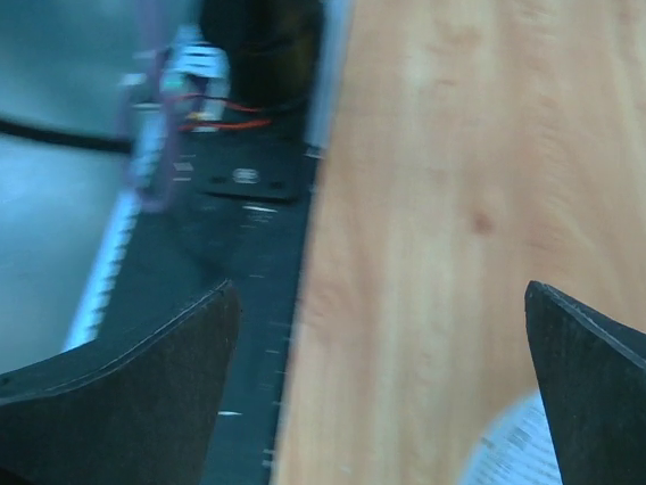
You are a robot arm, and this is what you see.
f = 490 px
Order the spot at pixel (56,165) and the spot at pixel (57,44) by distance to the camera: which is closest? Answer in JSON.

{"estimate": "spot at pixel (56,165)"}

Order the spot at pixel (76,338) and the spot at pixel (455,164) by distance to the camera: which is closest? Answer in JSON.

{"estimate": "spot at pixel (76,338)"}

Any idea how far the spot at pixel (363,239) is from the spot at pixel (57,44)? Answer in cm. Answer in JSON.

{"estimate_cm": 30.4}

